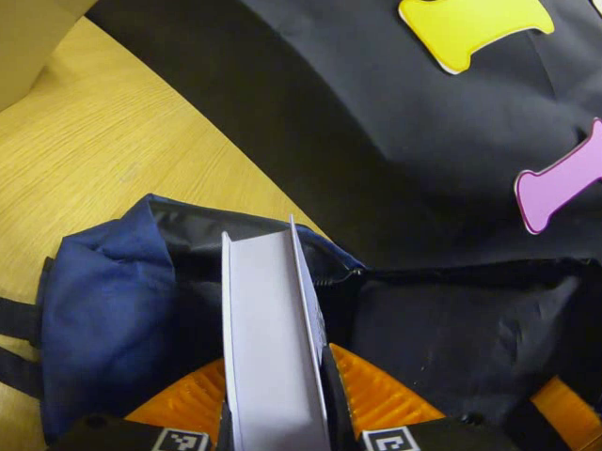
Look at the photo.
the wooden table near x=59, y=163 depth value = 18.4cm.
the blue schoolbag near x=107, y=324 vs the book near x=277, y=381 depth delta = 4.3cm.
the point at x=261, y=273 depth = 13.0cm.
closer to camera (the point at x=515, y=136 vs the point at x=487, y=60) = The point at x=487, y=60.
